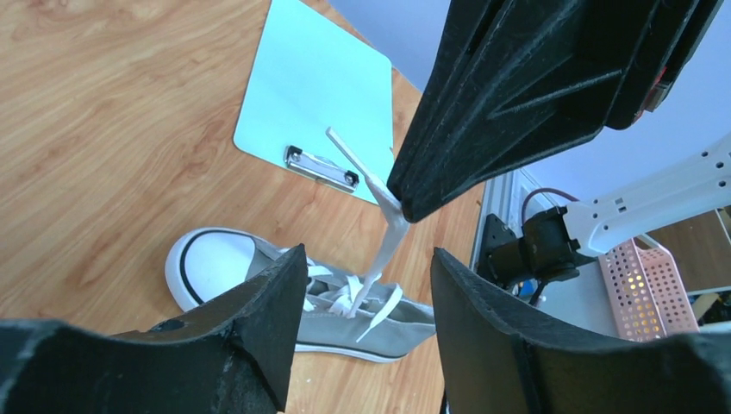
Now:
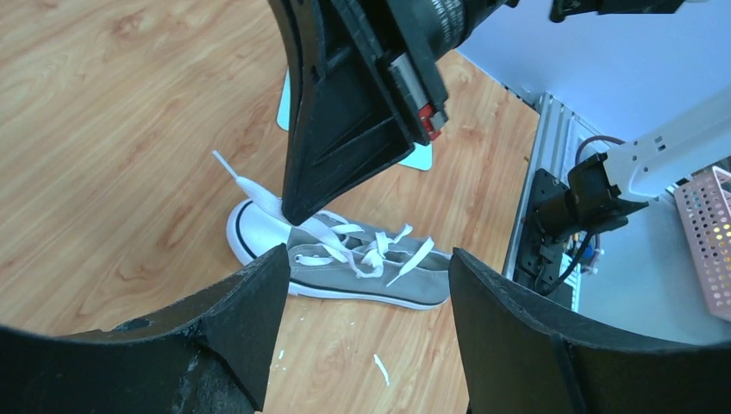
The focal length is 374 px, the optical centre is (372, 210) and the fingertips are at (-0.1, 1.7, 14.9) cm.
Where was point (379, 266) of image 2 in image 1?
[350, 314]
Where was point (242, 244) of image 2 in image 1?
[186, 285]
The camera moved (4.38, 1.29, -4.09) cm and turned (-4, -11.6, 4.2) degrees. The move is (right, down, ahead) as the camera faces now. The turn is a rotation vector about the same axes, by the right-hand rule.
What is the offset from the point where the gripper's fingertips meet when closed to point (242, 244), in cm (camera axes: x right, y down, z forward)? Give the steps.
In image 1: (186, 285)
Lens distortion: small
With the camera's turn undone = (186, 285) rotated by (4, 11.6, -4.2) degrees = (279, 263)
Parallax in x = 279 − 242 = 37 px
Pixels from centre = 279 − 372 = -93 px
Depth = (focal length × move right − pixels from centre × move ahead) ÷ parallax = (374 × 4.38 − (-93) × (-4.09)) ÷ 37 = (1638.12 − 380.37) ÷ 37 = 1257.75 ÷ 37 = 34.0 cm
Right of the camera = (x − centre x) × depth ÷ focal length = (242 − 372) × 34.0 ÷ 374 = -11.8 cm
Down from the camera = (y − centre y) × depth ÷ focal length = (244 − 210) × 34.0 ÷ 374 = 3.1 cm
From the fingertips = (right, down, depth) − fingertips = (-11.8, 3.1, 34.0) − (-0.1, 1.7, 14.9) = (-11.7, 1.4, 19.1) cm
Between the fingers? no
